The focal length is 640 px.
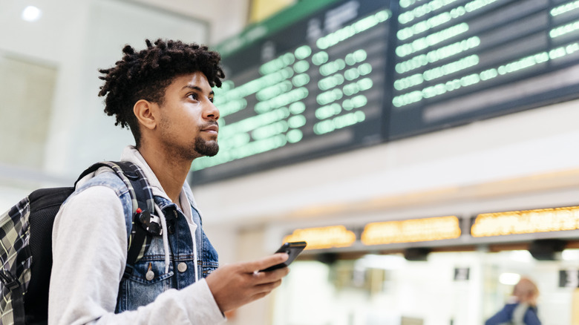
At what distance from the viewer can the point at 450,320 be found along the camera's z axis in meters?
5.38

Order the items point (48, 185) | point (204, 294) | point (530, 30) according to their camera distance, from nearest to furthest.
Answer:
point (204, 294), point (530, 30), point (48, 185)

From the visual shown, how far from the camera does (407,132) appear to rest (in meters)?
4.84

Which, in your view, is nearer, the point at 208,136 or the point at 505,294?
the point at 208,136

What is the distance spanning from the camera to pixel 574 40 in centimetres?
380

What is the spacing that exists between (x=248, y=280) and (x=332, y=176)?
4341 mm

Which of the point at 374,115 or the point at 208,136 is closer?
the point at 208,136

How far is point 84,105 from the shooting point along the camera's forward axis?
7.12 metres

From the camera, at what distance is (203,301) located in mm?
1151

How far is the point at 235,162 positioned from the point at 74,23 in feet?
7.90

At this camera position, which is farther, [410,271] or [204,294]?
[410,271]

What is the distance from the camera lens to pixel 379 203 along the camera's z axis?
5.56 meters

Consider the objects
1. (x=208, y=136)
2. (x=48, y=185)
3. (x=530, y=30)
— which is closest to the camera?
(x=208, y=136)

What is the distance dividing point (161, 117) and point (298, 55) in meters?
4.70

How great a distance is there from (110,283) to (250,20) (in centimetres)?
725

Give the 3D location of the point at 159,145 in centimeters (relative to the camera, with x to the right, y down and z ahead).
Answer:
(-32, -4, 159)

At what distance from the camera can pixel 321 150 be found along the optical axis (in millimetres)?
5602

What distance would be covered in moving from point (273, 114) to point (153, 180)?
485cm

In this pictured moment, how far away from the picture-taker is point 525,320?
479cm

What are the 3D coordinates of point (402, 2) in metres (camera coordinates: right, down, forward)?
(0.90, -1.28, 5.14)

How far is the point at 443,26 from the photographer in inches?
185

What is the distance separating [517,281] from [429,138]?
1.32 meters

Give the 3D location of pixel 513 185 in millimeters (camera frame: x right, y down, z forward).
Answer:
(1548, 157, 4449)
